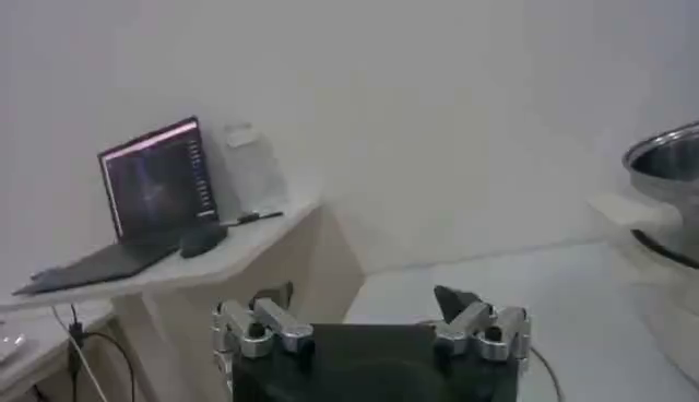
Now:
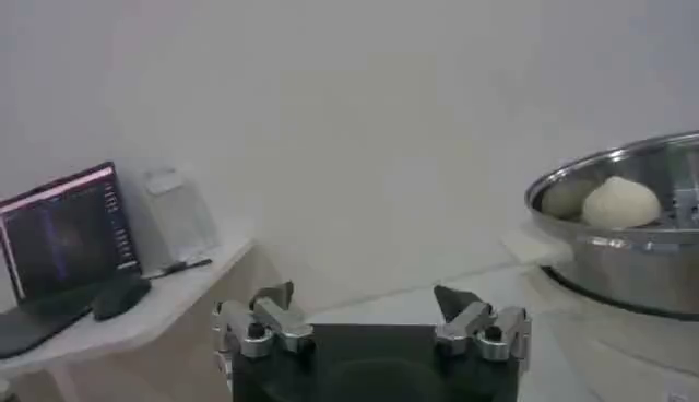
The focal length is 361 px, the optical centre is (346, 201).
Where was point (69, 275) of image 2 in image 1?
[158, 219]
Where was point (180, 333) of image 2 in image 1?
[250, 280]
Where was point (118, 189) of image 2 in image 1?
[201, 142]
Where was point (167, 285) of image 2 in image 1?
[242, 232]
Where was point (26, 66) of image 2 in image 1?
[127, 26]
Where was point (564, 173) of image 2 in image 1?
[676, 135]
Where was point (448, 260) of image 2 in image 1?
[519, 231]
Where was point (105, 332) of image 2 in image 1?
[189, 267]
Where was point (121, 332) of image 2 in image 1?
[204, 267]
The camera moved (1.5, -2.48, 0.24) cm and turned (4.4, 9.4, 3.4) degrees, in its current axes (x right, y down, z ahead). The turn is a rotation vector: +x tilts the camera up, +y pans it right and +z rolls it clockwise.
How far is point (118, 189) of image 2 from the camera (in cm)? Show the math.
In image 1: (201, 142)
Lens distortion: small
With the camera's turn undone = (201, 142) rotated by (-4.4, -9.4, -3.4) degrees = (126, 178)
Disparity in y = 178 − 189 = -11 px
Pixels from centre = 178 − 201 = -23 px
Depth = (focal length × move down − pixels from centre × move ahead) ÷ disparity = (361 × (-2.48) − (-23) × 0.24) ÷ (-11) = (-895.28 − (-5.52)) ÷ (-11) = -889.76 ÷ (-11) = 80.9 cm
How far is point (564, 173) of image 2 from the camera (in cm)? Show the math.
In image 1: (676, 135)
Lens distortion: small
With the camera's turn undone = (676, 135) rotated by (-4.4, -9.4, -3.4) degrees = (575, 154)
Disparity in y = 154 − 173 = -19 px
Pixels from centre = 154 − 201 = -47 px
Depth = (focal length × move down − pixels from centre × move ahead) ÷ disparity = (361 × (-2.48) − (-47) × 0.24) ÷ (-19) = (-895.28 − (-11.28)) ÷ (-19) = -884 ÷ (-19) = 46.5 cm
